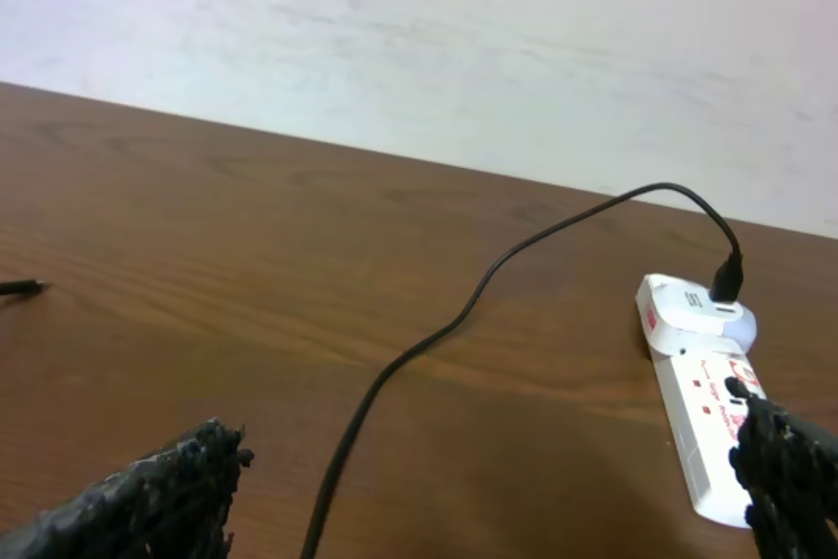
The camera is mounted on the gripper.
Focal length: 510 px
Query: What's the left-right separation from the fingertips to the white adapter @ (699, 331) (m)? Just the number. Use signs: + is right.
Result: 0.146
Query: Give the along-axis distance from the fingertip plane to the white adapter @ (699, 331). (Unit: m) Just the number.
Result: 0.211
